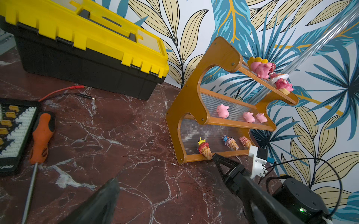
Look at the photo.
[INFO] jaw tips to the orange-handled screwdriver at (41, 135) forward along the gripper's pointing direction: 5 inches
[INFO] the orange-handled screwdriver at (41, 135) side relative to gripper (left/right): left
